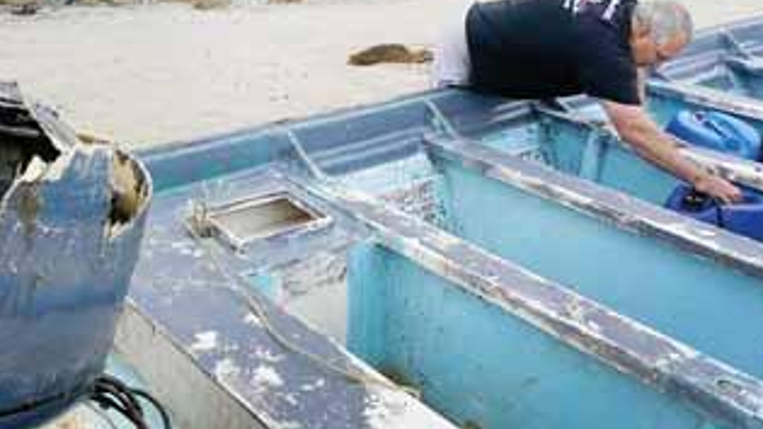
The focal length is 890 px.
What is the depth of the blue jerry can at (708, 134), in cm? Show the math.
Opposite edges: (668, 120), (762, 144)
Physical span ≈ 37.3 cm
Span in the image = √((762 - 668)² + (144 - 120)²) = 97 px
Distance = focal length · physical span / span in the image = 890 · 37.3 / 97 = 342.2 cm
